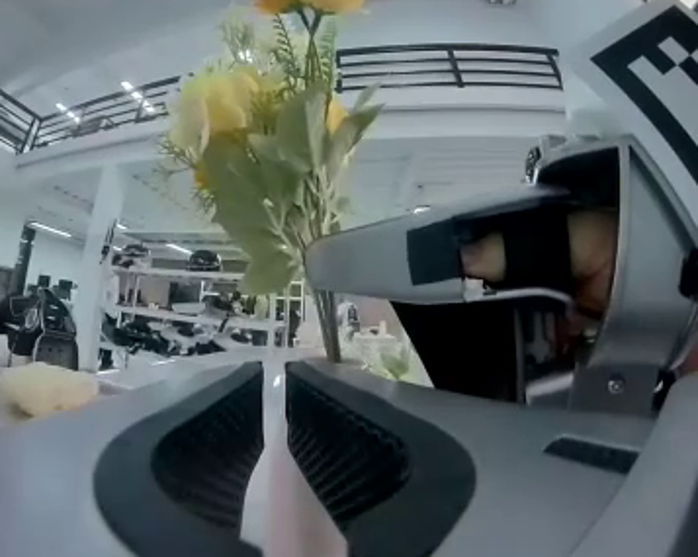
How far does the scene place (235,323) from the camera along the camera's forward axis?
2.33 meters

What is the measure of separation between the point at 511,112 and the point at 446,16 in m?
2.13

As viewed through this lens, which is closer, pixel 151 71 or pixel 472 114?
pixel 472 114

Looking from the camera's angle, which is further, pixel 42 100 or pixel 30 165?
pixel 42 100

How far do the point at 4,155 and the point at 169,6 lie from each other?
366.3cm

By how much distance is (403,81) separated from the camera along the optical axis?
2.72 m

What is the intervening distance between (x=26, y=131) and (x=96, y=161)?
7.705 ft

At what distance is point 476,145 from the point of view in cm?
260.8

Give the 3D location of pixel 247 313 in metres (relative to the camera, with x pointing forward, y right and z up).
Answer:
(2.422, -0.844, -0.319)

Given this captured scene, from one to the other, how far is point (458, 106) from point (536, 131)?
76.9 centimetres

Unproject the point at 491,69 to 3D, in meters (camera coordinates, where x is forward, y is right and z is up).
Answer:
(2.679, 1.669, 2.126)

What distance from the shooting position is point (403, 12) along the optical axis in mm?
3146

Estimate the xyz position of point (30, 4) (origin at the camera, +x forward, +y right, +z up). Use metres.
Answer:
(1.679, -5.123, 4.508)

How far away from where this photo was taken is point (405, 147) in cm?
265.3

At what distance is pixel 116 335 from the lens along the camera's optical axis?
2335mm

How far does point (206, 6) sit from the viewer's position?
3.12m

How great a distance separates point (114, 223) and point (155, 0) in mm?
3963

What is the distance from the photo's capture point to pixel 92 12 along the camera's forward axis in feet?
8.02

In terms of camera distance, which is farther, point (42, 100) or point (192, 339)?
point (42, 100)

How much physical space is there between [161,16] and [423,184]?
514.4 centimetres

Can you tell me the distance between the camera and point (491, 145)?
102.95 inches
